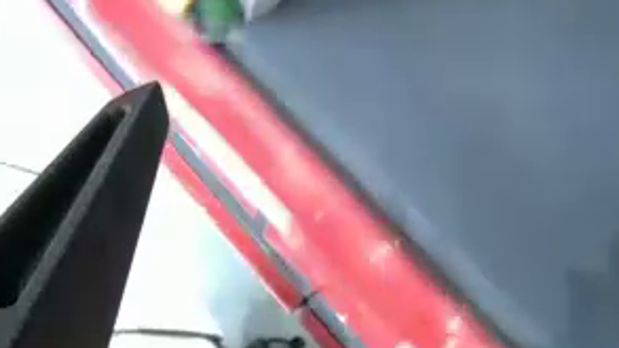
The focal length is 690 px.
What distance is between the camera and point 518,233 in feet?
0.765

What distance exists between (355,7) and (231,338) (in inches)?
36.63

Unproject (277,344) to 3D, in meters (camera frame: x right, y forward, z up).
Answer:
(-0.044, 1.065, -0.253)

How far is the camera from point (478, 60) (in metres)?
0.260

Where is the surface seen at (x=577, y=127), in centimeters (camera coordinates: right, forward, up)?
(9.8, 24.5, 1.7)

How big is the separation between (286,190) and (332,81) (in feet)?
0.147

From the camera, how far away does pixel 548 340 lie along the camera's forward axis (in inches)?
8.63

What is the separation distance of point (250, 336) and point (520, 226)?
93.5cm

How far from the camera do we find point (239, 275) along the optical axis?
1.158 metres

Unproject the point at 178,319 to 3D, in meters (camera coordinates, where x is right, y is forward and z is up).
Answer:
(-0.206, 1.164, -0.233)

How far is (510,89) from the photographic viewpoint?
25.4 centimetres

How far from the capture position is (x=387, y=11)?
0.897 feet

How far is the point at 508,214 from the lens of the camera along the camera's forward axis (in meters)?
0.236

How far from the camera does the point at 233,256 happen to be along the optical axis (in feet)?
3.833

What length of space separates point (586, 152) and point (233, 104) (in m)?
0.132

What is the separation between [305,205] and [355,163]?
0.025 meters

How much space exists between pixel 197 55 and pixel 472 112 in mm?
111

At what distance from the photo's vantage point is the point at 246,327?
113.3 cm
